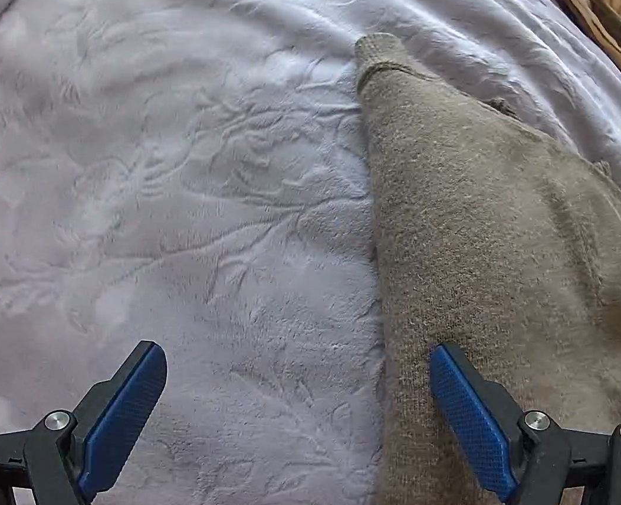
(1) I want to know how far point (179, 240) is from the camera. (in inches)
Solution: Looks like 5.6 inches.
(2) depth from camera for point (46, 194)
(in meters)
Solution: 0.137 meters, roughly.
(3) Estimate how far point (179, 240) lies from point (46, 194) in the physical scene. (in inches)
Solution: Straight line: 2.9 inches.
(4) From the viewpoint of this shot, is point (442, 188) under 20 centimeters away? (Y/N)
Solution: Y
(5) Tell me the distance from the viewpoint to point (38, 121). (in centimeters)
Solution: I'd estimate 14.4 centimeters.
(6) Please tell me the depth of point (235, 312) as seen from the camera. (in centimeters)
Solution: 14.0 centimeters or so.
